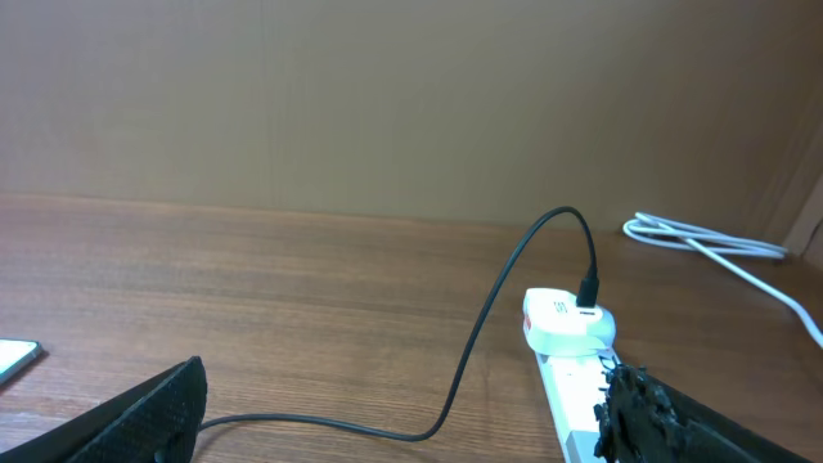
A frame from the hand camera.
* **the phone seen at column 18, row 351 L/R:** Left.
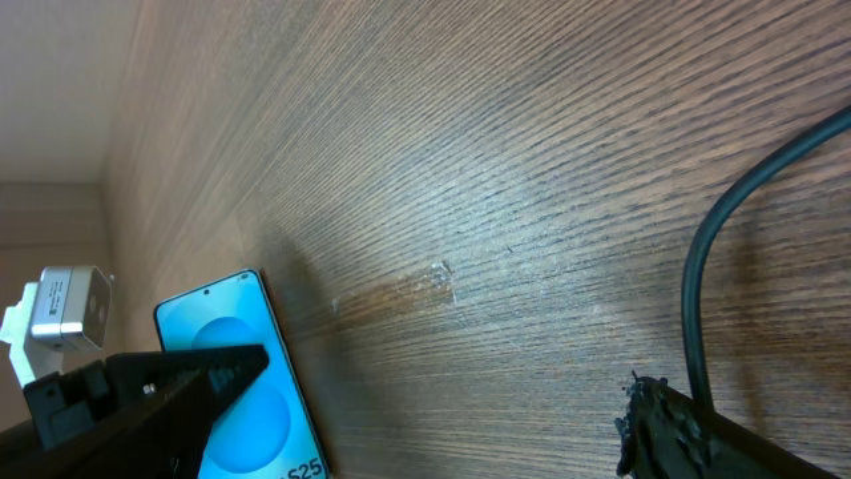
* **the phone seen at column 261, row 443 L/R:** Left.
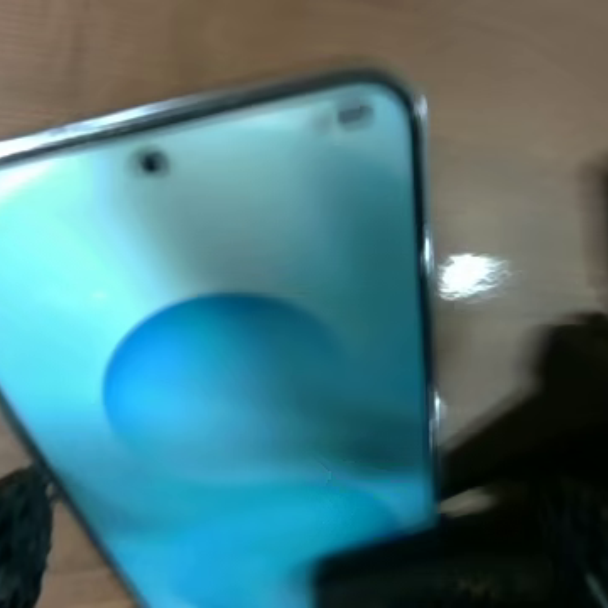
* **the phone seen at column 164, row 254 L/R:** Left.
